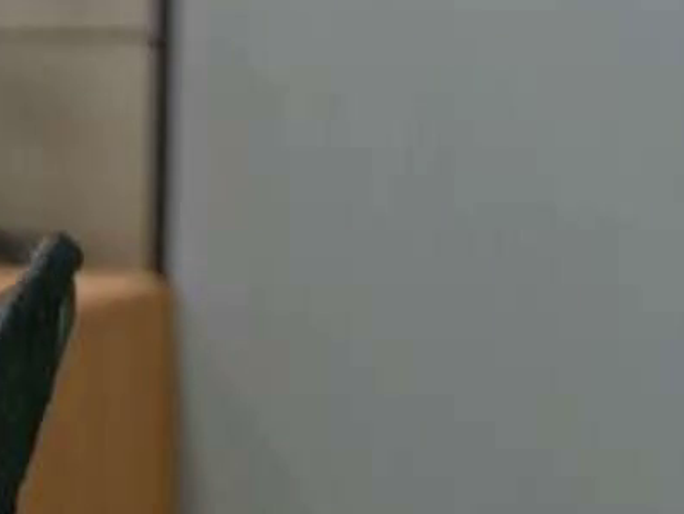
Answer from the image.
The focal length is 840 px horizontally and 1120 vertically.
> quick q: the point at column 642, row 470 under 100cm from the cam?
Yep
> Camera-to-point at column 492, row 137 range? Use cm.
74cm
> What is the direct line distance between the point at column 539, row 65 and the point at column 366, row 88? Use cm.
16cm
> Distance of the point at column 515, row 242 from the lens? Use cm.
74cm
